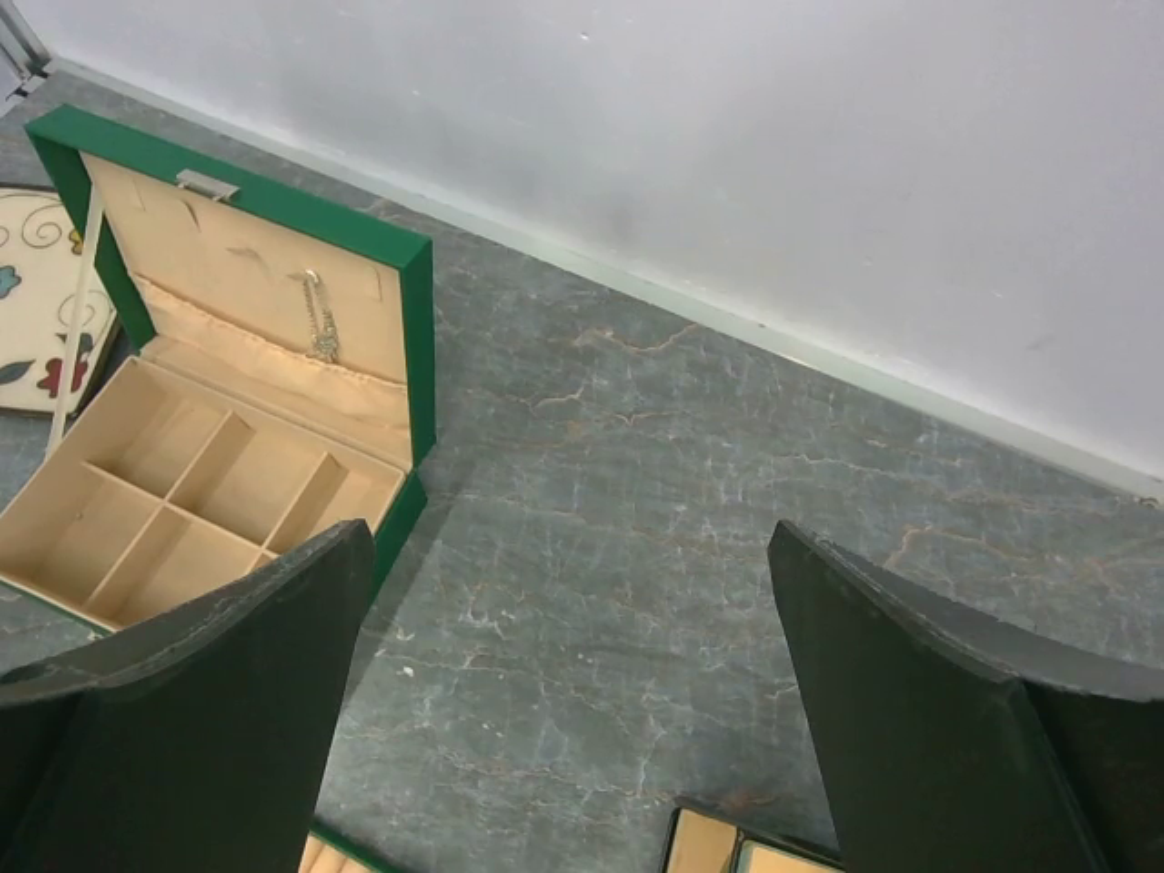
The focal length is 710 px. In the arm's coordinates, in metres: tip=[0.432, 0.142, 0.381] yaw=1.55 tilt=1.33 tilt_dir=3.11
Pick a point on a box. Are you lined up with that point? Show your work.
Box: pixel (264, 419)
Spot straight below the gripper: (550, 715)
Gap right in the picture ≈ -0.207 m
Gap up in the picture ≈ 0.193 m
Picture right, in the arm's axes = (cos(yaw), sin(yaw)) = (cos(1.55), sin(1.55)) = (0.021, 1.000)
Picture up, in the arm's axes = (-sin(yaw), cos(yaw)) = (-1.000, 0.021)
Move = gap right · picture right + gap up · picture up = -0.207 · (0.021, 1.000) + 0.193 · (-1.000, 0.021) = (-0.197, -0.203) m
Target = tip + move = (0.432, 0.142) + (-0.197, -0.203) = (0.235, -0.061) m
Distance to move = √((-0.197)² + (-0.203)²) = 0.283 m
Lined up (within 0.02 m)? 0.283 ≥ 0.02, so no
